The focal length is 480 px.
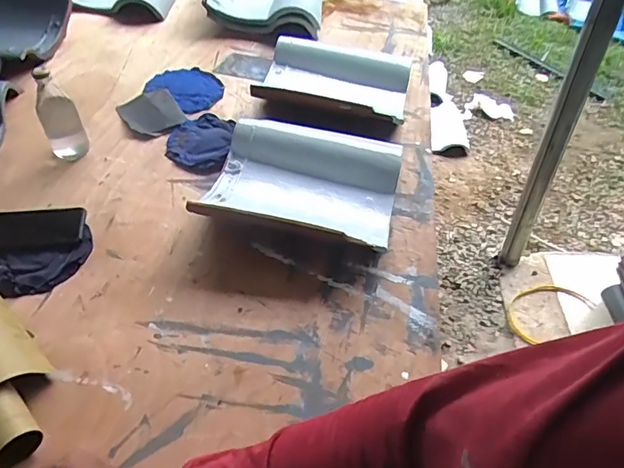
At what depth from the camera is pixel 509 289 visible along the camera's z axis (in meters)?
1.68

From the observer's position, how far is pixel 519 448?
0.26 m

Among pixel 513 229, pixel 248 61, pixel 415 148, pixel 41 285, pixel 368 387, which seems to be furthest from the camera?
pixel 513 229

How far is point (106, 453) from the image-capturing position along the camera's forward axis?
0.58m

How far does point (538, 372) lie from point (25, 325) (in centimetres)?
67.0

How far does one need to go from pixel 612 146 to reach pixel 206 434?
237.3 centimetres

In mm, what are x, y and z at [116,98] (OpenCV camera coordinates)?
(-436, -302, 1065)

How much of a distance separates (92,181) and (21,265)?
0.21 meters

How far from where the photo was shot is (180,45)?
1.20 metres

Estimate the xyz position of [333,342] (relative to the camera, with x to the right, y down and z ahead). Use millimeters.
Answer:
(31, 154, 681)

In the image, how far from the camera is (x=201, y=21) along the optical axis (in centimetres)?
123.6

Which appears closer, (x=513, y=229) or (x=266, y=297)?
(x=266, y=297)

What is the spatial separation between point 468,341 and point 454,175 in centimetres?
85.2

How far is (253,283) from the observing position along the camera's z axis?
741mm

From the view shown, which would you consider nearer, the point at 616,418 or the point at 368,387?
the point at 616,418

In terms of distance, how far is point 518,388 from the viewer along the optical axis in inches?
11.44

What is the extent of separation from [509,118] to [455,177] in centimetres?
59.1

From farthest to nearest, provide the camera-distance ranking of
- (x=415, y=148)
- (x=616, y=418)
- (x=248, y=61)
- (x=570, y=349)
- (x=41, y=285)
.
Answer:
(x=248, y=61) → (x=415, y=148) → (x=41, y=285) → (x=570, y=349) → (x=616, y=418)

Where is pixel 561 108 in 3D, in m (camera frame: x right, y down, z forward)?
(0.735, -0.372, 1.409)

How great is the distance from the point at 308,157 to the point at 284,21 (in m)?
0.56

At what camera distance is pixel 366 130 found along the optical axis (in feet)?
3.29

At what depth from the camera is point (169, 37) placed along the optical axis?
3.991ft

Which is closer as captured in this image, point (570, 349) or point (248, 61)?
point (570, 349)
